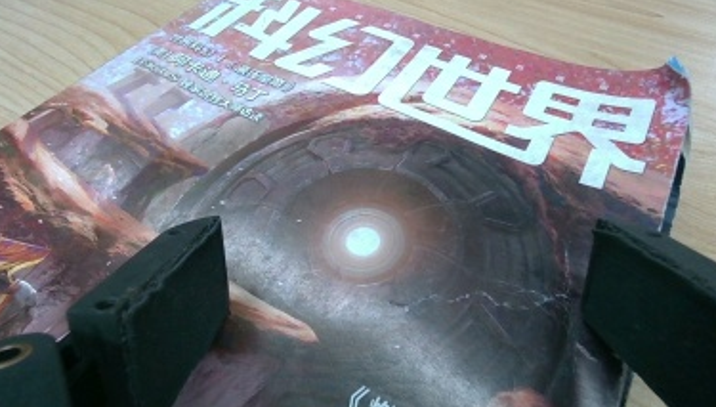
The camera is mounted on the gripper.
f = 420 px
Q1. How far apart are the spot at (585,193) and the cover near (375,247) in real space, point to point?
A1. I'd say 6.1 centimeters.

Q2. Which of these two is further from the camera: the spot at (134,352), the cover near (375,247)?
A2. I'd go with the cover near (375,247).

Q3. The spot at (617,81): less than 9 centimeters from camera? Write 1 for yes and 0 for no.
A3. 0

Q4. Check whether the distance from the camera to the spot at (715,102) is below 10 centimeters. Write 1 for yes and 0 for no.
A4. 0

